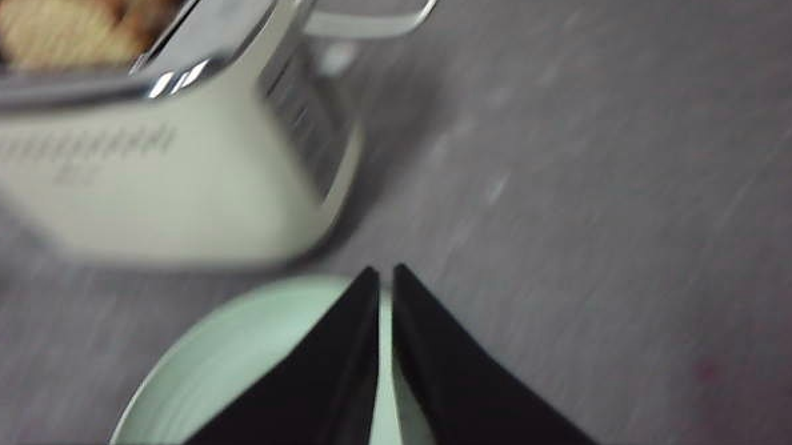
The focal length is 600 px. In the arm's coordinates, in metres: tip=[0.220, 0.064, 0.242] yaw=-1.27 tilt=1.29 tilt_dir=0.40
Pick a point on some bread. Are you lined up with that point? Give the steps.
Bread: pixel (59, 21)
Where the gripper would land if lowered vertically: below the image
Gap right in the image ≈ -0.213 m
Gap up in the image ≈ 0.261 m
Image right, in the arm's axes = (cos(yaw), sin(yaw)) = (cos(-1.27), sin(-1.27)) = (0.296, -0.955)
Image up, in the arm's axes = (-sin(yaw), cos(yaw)) = (0.955, 0.296)
Move = gap right × image right + gap up × image up = -0.213 × (0.296, -0.955) + 0.261 × (0.955, 0.296) = (0.186, 0.281) m
Target = tip + move = (0.220, 0.064) + (0.186, 0.281) = (0.406, 0.345) m
Distance to move = √(0.186² + 0.281²) = 0.337 m
Lined up (within 0.02 m)? 0.337 ≥ 0.02, so no
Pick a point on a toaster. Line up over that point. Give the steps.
Toaster: pixel (210, 151)
Where the gripper would land if lowered vertically: below the image
Gap right in the image ≈ -0.128 m
Gap up in the image ≈ 0.183 m
Image right, in the arm's axes = (cos(yaw), sin(yaw)) = (cos(-1.27), sin(-1.27)) = (0.296, -0.955)
Image up, in the arm's axes = (-sin(yaw), cos(yaw)) = (0.955, 0.296)
Move = gap right × image right + gap up × image up = -0.128 × (0.296, -0.955) + 0.183 × (0.955, 0.296) = (0.137, 0.176) m
Target = tip + move = (0.220, 0.064) + (0.137, 0.176) = (0.357, 0.240) m
Distance to move = √(0.137² + 0.176²) = 0.223 m
Lined up before the move (within 0.02 m)? 0.223 ≥ 0.02, so no
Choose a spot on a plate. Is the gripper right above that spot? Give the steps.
Plate: pixel (243, 337)
Where the gripper would land if lowered vertically: below the image
Gap right in the image ≈ -0.159 m
Gap up in the image ≈ 0.146 m
Image right, in the arm's axes = (cos(yaw), sin(yaw)) = (cos(-1.27), sin(-1.27)) = (0.296, -0.955)
Image up, in the arm's axes = (-sin(yaw), cos(yaw)) = (0.955, 0.296)
Move = gap right × image right + gap up × image up = -0.159 × (0.296, -0.955) + 0.146 × (0.955, 0.296) = (0.092, 0.195) m
Target = tip + move = (0.220, 0.064) + (0.092, 0.195) = (0.312, 0.259) m
Distance to move = √(0.092² + 0.195²) = 0.216 m
Lined up (within 0.02 m)? 0.216 ≥ 0.02, so no
